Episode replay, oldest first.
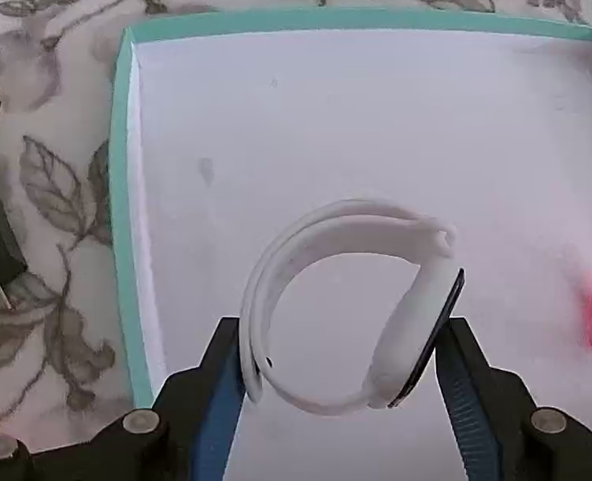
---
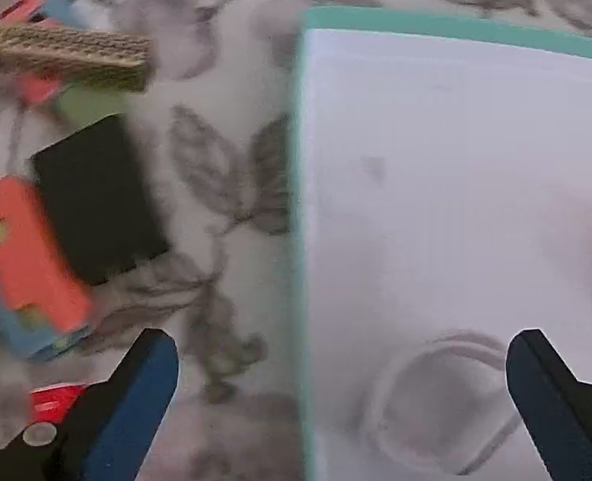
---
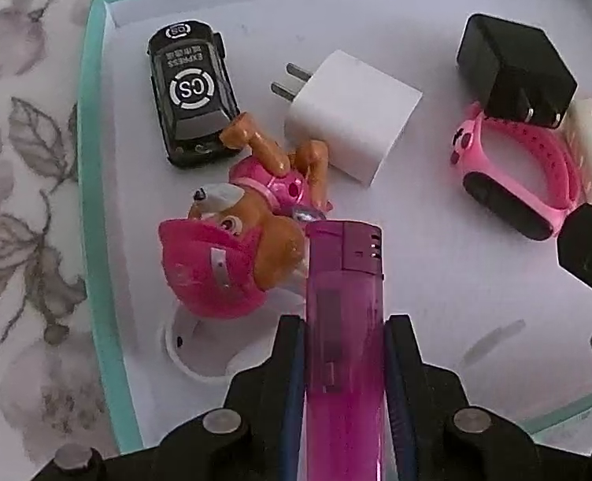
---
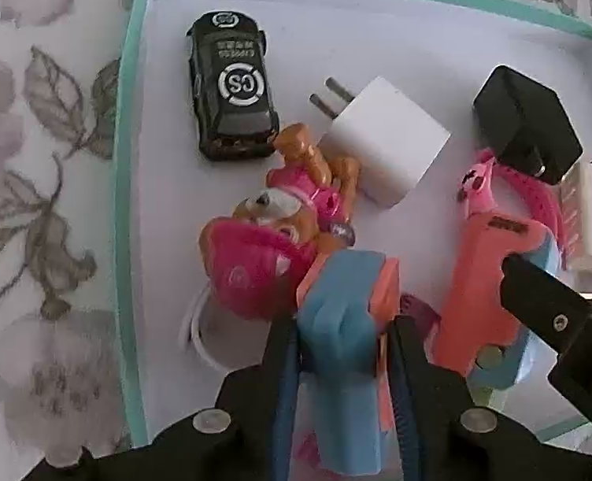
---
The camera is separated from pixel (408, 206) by two hundred fifteen millimetres.
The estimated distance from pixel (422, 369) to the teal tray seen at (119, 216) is one hundred sixteen millimetres.
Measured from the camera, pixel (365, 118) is one hundred ninety millimetres away.
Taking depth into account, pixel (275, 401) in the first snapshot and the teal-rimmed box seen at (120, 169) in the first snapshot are one hundred seven millimetres apart.
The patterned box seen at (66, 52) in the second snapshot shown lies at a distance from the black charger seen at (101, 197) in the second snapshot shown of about sixty-four millimetres.
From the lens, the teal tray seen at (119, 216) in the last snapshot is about one hundred sixty-three millimetres away.
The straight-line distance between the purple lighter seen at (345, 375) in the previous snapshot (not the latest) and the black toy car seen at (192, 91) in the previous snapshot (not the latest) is one hundred twenty-two millimetres.
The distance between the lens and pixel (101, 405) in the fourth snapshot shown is one hundred sixty-five millimetres.
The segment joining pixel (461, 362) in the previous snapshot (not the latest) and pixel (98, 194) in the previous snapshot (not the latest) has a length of one hundred fifty-seven millimetres.
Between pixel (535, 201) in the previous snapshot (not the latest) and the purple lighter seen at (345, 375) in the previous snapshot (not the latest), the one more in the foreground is the purple lighter seen at (345, 375) in the previous snapshot (not the latest).
